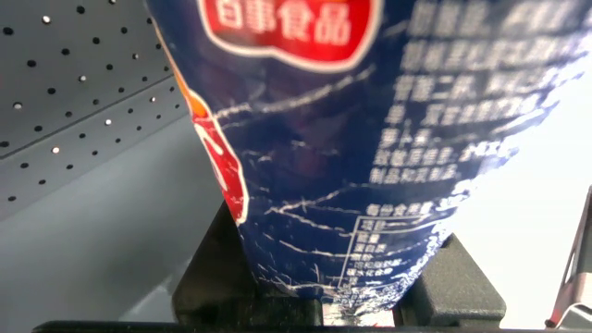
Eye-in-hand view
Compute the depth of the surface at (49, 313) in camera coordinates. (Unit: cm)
21.6 cm
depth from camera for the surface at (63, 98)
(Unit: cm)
25.5 cm
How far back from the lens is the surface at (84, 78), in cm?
26.0 cm
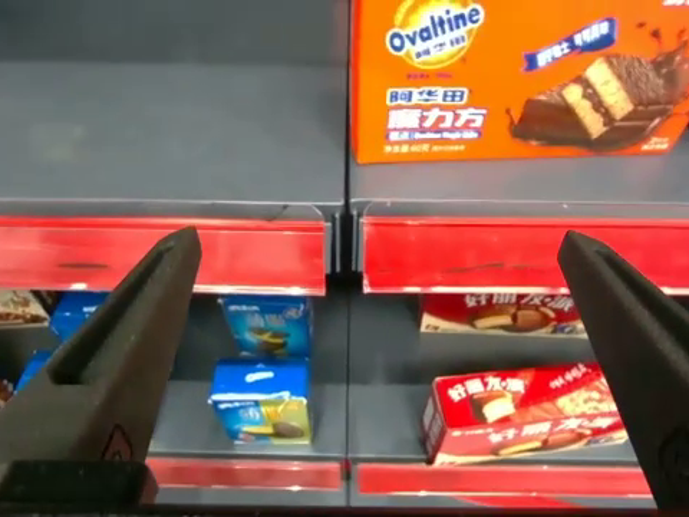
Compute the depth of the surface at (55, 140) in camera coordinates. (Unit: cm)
27.4 cm
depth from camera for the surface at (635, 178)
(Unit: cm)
24.2 cm
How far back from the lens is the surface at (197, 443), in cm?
56.2 cm
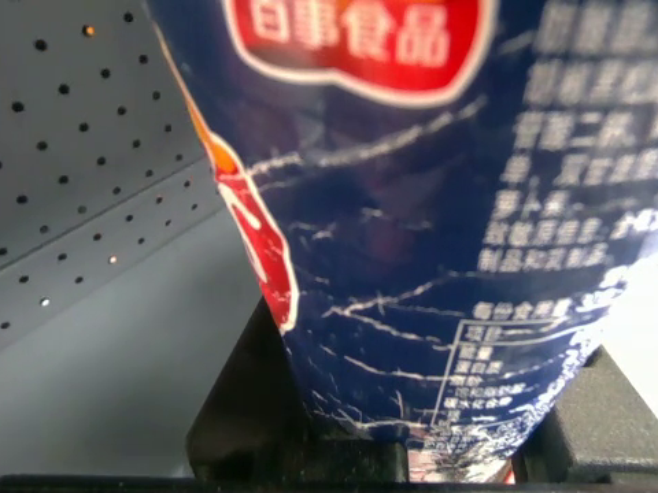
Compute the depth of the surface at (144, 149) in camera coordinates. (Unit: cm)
32.0 cm
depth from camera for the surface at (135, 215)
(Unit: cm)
34.0 cm
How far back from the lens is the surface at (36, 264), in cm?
30.4 cm
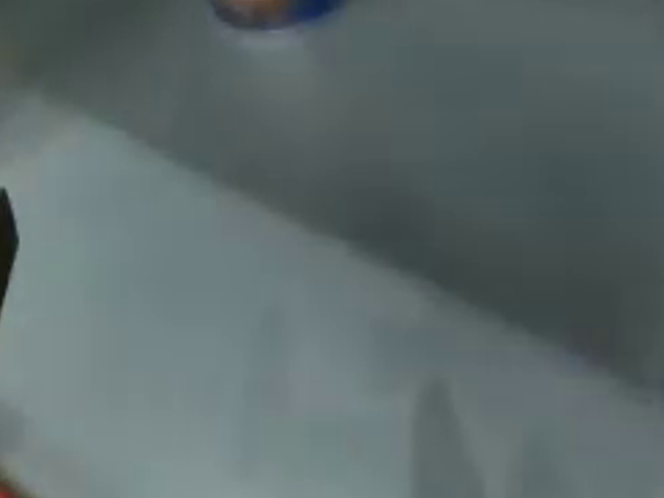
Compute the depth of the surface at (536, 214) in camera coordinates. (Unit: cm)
35.0 cm
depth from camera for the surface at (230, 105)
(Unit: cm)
40.8 cm
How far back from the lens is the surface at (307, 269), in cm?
35.5 cm
